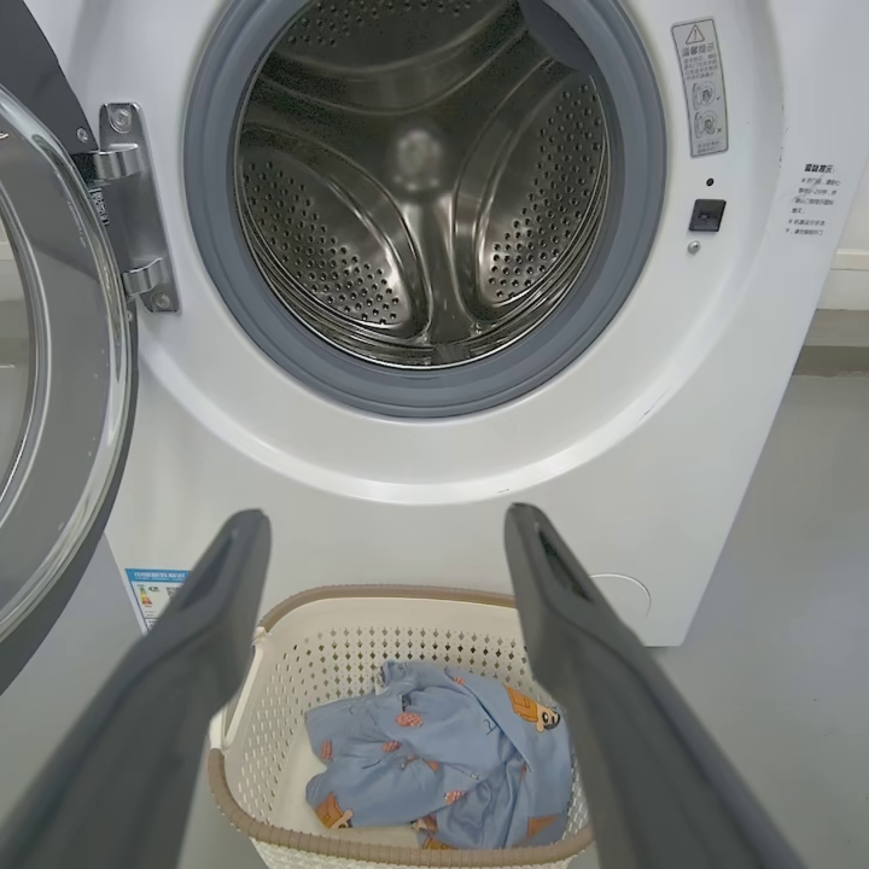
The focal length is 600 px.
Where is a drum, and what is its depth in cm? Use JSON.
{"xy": [423, 205], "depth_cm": 43.3}
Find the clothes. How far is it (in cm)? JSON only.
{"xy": [441, 754], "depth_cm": 43.4}
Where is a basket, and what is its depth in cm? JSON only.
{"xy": [308, 665], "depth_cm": 55.0}
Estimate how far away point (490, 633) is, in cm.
54.4
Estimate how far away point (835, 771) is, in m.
0.528
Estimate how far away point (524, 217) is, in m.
0.432
